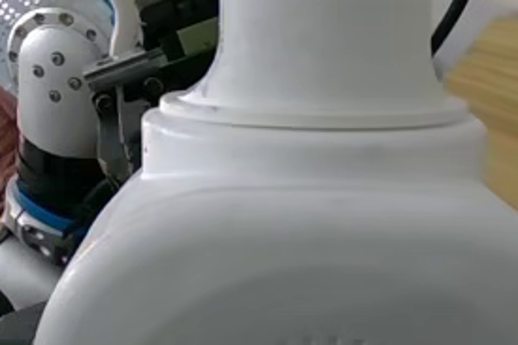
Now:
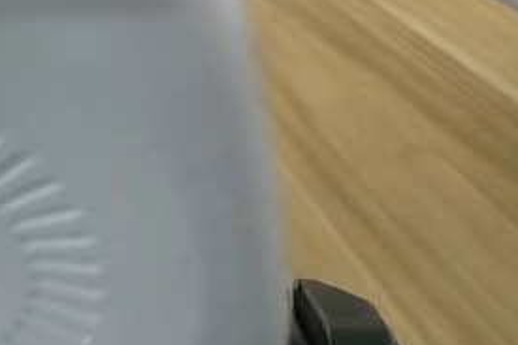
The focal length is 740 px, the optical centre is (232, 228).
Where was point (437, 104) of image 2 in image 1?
out of view
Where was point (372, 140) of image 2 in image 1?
out of view
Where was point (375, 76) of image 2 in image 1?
out of view
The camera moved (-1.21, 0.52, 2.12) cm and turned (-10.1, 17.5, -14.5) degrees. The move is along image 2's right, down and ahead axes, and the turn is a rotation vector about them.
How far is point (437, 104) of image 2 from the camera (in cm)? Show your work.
Same point in image 1: out of view, so can't triangulate
Estimated depth ≈ 52.3 cm
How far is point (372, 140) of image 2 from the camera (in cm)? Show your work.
Same point in image 1: out of view, so can't triangulate
Estimated depth ≈ 53.4 cm
